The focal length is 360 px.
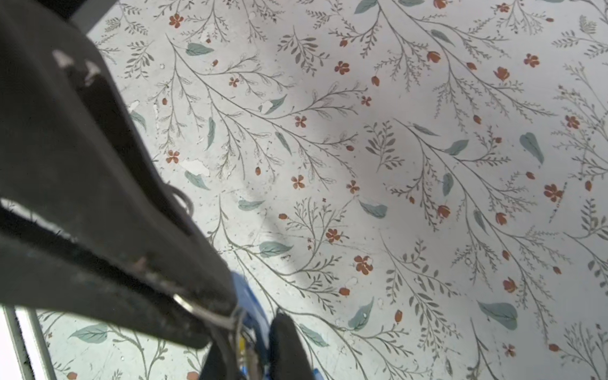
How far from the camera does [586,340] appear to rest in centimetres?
36.2

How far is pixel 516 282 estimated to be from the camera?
1.202ft

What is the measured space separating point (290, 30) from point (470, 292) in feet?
1.02

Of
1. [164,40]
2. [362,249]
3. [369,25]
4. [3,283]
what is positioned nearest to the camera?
[3,283]

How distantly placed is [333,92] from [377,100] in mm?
47

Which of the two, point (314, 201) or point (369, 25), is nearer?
point (314, 201)

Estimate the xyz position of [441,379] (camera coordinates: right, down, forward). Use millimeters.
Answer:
(110, 143, 342)

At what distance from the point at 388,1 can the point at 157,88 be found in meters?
0.29

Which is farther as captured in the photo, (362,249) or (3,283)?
(362,249)

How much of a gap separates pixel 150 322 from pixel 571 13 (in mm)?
554

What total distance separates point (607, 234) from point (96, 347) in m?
0.48

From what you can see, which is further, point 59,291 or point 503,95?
point 503,95

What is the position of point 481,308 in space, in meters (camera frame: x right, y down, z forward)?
(0.152, 0.093, 0.358)

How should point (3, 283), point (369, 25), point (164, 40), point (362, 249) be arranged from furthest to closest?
point (369, 25)
point (164, 40)
point (362, 249)
point (3, 283)

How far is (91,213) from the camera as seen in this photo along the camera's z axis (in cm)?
6.0

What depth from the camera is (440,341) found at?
1.142 feet

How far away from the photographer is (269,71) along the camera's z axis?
392mm

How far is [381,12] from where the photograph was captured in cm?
42.3

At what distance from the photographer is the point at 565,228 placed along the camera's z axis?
0.38 metres

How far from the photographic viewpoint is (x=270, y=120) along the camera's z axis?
378 mm

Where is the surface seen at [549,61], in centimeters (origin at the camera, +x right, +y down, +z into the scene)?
(27.3, -13.9, 42.6)

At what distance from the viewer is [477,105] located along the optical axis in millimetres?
404

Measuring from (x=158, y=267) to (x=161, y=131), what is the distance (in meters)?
0.33
